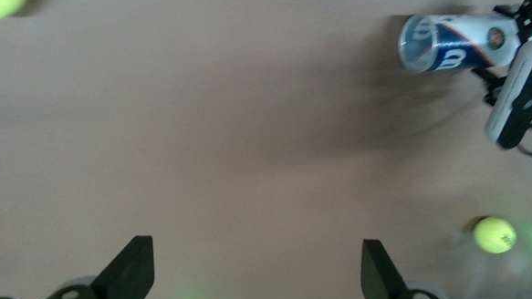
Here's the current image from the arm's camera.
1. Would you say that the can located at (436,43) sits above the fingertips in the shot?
yes
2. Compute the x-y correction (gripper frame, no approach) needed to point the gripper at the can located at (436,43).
right: 19.8 centimetres, up: 13.8 centimetres
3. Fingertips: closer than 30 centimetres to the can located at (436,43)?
no
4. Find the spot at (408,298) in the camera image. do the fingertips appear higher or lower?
higher
